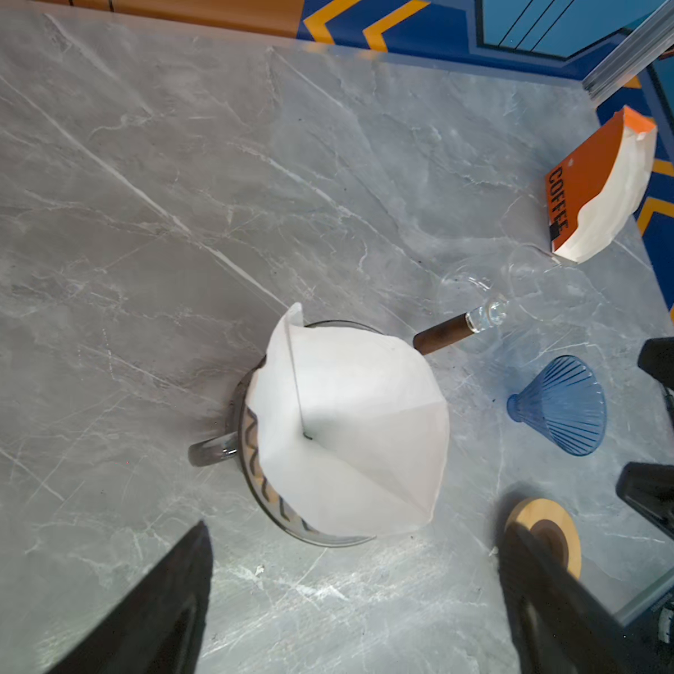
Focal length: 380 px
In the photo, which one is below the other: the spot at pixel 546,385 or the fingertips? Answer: the fingertips
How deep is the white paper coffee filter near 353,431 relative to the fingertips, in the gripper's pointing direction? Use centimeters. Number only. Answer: 12.5
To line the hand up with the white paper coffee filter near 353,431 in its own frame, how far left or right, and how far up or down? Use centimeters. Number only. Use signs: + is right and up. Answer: -0.1, -7.3
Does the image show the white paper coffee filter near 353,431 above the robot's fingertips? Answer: yes
